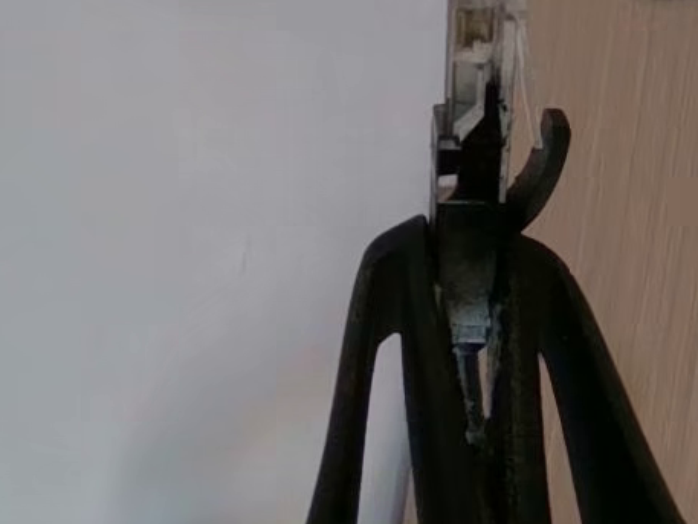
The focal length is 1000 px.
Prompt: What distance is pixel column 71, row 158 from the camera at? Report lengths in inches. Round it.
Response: 14 inches

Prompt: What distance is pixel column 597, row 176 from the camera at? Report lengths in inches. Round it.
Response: 17 inches

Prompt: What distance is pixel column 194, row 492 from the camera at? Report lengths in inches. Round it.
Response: 16 inches

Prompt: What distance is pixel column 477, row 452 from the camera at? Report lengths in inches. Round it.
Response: 4 inches

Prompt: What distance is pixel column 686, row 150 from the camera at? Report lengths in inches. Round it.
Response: 16 inches

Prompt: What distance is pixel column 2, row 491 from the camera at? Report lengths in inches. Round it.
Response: 14 inches

